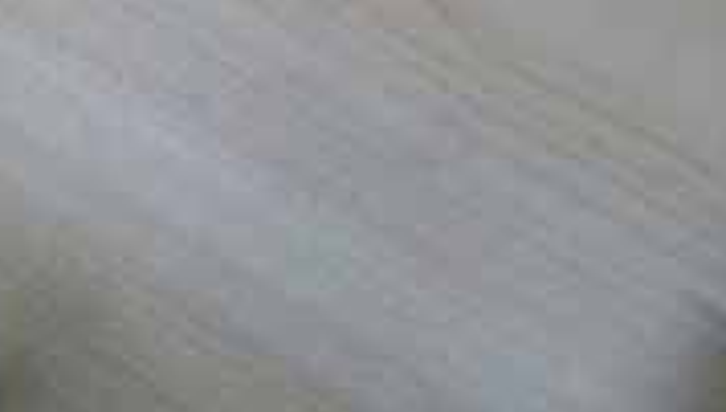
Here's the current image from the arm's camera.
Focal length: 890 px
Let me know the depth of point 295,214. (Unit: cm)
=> Point 295,214 sits about 11.0 cm away.
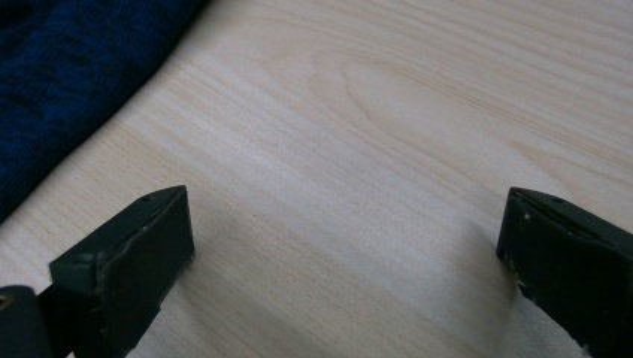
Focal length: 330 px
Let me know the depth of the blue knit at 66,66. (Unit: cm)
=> The blue knit at 66,66 sits about 11.8 cm away.
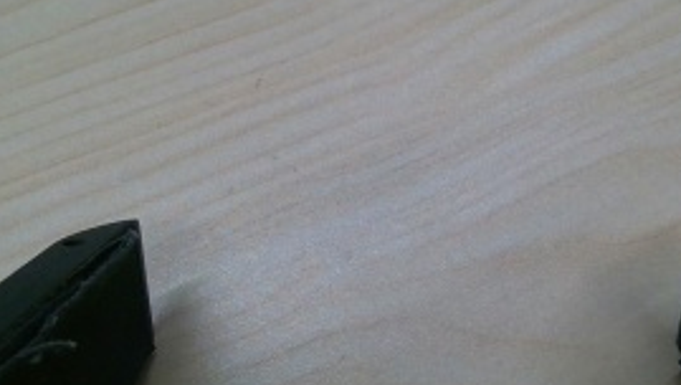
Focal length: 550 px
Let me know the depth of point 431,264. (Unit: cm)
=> Point 431,264 sits about 10.4 cm away.
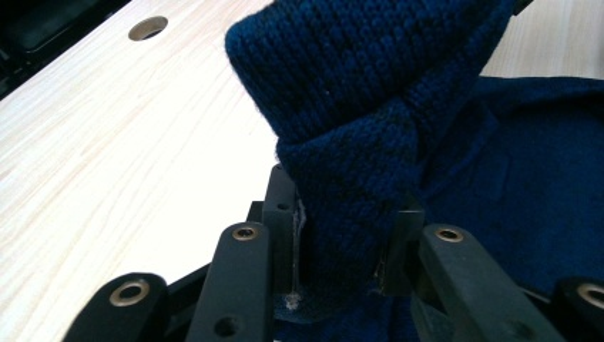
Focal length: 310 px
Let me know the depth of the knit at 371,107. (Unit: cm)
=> The knit at 371,107 sits about 7.1 cm away.
